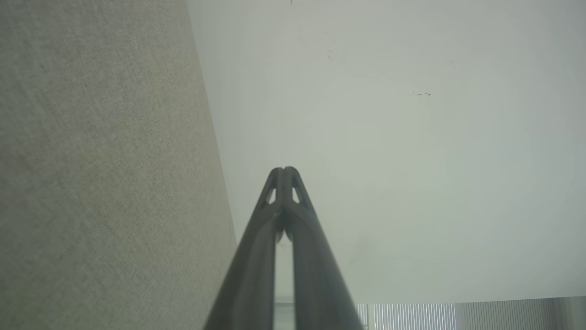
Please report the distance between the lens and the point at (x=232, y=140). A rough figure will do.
approx. 643 millimeters
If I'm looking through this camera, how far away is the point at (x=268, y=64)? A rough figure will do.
approx. 531 millimeters
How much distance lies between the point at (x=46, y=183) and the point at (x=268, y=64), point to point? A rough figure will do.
approx. 480 millimeters
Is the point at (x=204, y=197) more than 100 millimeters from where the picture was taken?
yes
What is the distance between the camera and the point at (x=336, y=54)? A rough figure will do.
approx. 521 millimeters
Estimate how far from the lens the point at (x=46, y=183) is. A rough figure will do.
approx. 120 millimeters
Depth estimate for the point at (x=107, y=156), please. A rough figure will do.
approx. 161 millimeters
